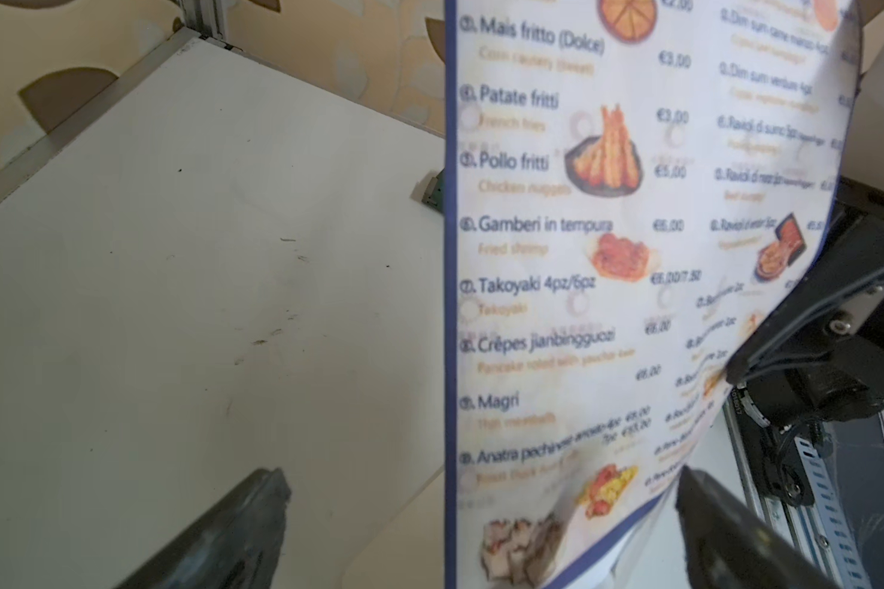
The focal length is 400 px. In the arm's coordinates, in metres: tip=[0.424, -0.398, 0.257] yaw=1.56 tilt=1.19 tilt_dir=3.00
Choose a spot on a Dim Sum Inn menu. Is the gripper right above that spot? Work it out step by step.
Dim Sum Inn menu: at (652, 33)
Going straight down, the gripper lands at: (366, 574)
Error right in the picture ~ 0.014 m
Error up in the picture ~ 0.072 m
Picture right, in the arm's axes = (cos(yaw), sin(yaw)) = (cos(1.56), sin(1.56)) = (0.011, 1.000)
Picture up, in the arm's axes = (-sin(yaw), cos(yaw)) = (-1.000, 0.011)
Move = error right * picture right + error up * picture up = 0.014 * (0.011, 1.000) + 0.072 * (-1.000, 0.011) = (-0.072, 0.015) m
New position = tip + move = (0.424, -0.398) + (-0.072, 0.015) = (0.352, -0.383) m
Length of the move = sqrt((-0.072)**2 + 0.015**2) = 0.074 m
Lined up (within 0.02 m)? 0.074 >= 0.02, so no
